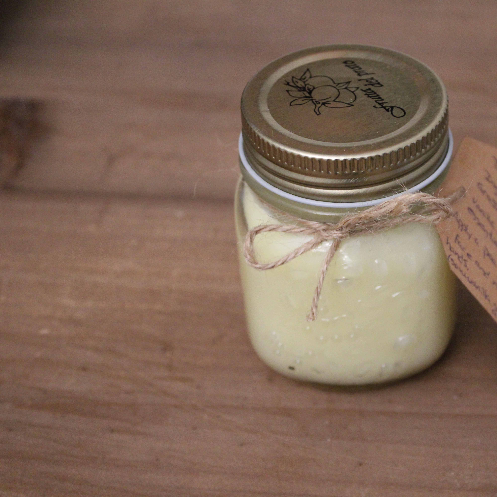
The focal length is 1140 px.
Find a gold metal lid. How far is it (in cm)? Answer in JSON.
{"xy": [344, 122], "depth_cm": 37.7}
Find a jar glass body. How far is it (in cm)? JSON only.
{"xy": [353, 305], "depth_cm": 39.0}
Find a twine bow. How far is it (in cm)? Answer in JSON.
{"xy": [352, 228], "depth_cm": 37.2}
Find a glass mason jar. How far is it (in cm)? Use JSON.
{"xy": [333, 176], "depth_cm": 36.4}
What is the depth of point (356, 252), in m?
0.38
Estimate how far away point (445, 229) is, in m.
0.39
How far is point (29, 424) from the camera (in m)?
0.41
